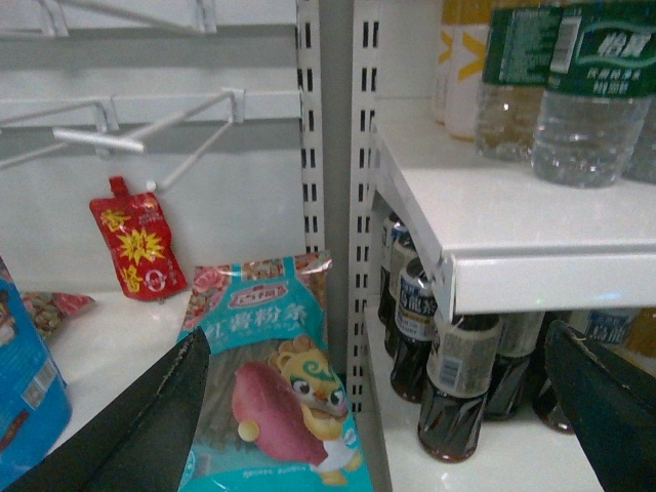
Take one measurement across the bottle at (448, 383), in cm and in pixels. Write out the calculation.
Actual span ~ 5.5 cm
Edge pixels: (426, 379), (486, 391)
Apparent span = sqrt((486 - 426)**2 + (391 - 379)**2) = 61 px
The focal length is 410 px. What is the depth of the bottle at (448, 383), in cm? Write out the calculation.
Distance from the camera = focal length * actual span / apparent span = 410 * 5.5 / 61 = 37.0 cm
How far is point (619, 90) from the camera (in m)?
0.258
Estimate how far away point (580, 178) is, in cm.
29.4
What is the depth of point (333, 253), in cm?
62.7
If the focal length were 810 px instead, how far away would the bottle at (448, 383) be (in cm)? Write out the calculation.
Distance from the camera = focal length * actual span / apparent span = 810 * 5.5 / 61 = 73.0 cm
